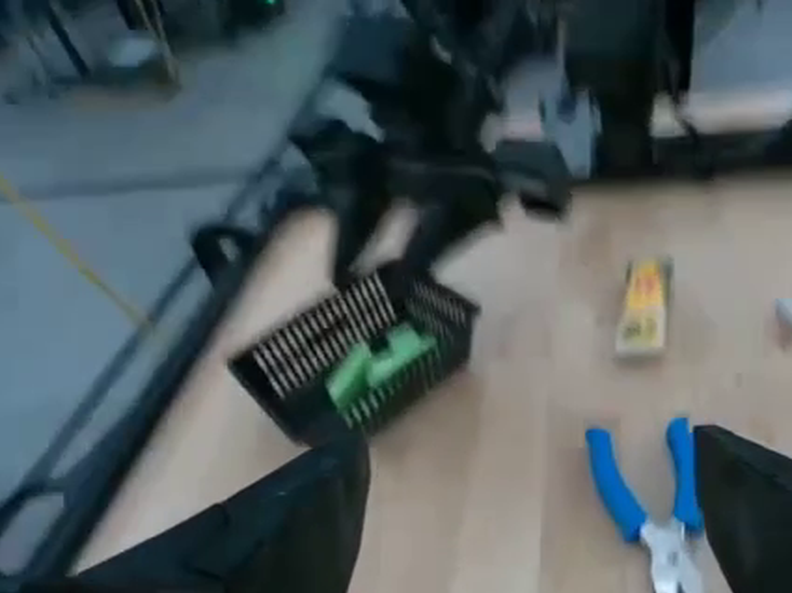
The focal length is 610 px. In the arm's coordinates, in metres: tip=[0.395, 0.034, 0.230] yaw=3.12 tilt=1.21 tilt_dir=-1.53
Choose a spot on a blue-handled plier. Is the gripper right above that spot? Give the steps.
Blue-handled plier: pixel (675, 571)
Where the gripper would land: below the image
Gap right in the image ≈ 0.061 m
Gap up in the image ≈ 0.086 m
Image right, in the arm's axes = (cos(yaw), sin(yaw)) = (cos(3.12), sin(3.12)) = (-1.000, 0.022)
Image up, in the arm's axes = (-sin(yaw), cos(yaw)) = (-0.022, -1.000)
Move = gap right × image right + gap up × image up = 0.061 × (-1.000, 0.022) + 0.086 × (-0.022, -1.000) = (-0.063, -0.085) m
New position = tip + move = (0.395, 0.034) + (-0.063, -0.085) = (0.332, -0.051) m
Distance to move = √((-0.063)² + (-0.085)²) = 0.106 m
Lined up (within 0.02 m)? 0.106 ≥ 0.02, so no
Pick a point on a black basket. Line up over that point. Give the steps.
Black basket: pixel (286, 364)
Where the gripper would land: below the image
Gap right in the image ≈ -0.184 m
Gap up in the image ≈ 0.264 m
Image right, in the arm's axes = (cos(yaw), sin(yaw)) = (cos(3.12), sin(3.12)) = (-1.000, 0.022)
Image up, in the arm's axes = (-sin(yaw), cos(yaw)) = (-0.022, -1.000)
Move = gap right × image right + gap up × image up = -0.184 × (-1.000, 0.022) + 0.264 × (-0.022, -1.000) = (0.178, -0.268) m
New position = tip + move = (0.395, 0.034) + (0.178, -0.268) = (0.573, -0.234) m
Distance to move = √(0.178² + (-0.268)²) = 0.322 m
Lined up already (within 0.02 m)? 0.322 ≥ 0.02, so no
